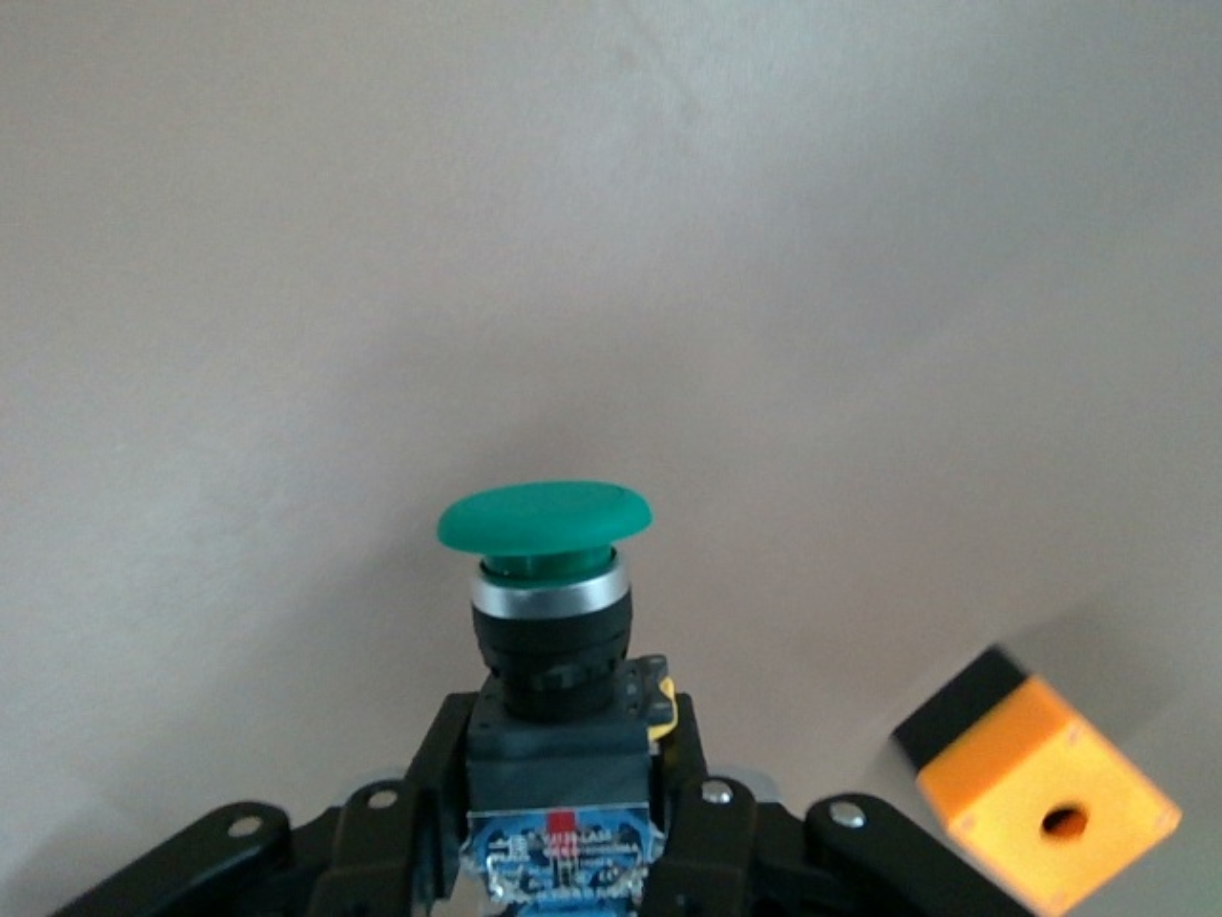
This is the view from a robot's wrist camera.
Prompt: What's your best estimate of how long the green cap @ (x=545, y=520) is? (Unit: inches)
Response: 1.4 inches

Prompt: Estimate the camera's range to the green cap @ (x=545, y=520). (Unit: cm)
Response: 13.1 centimetres

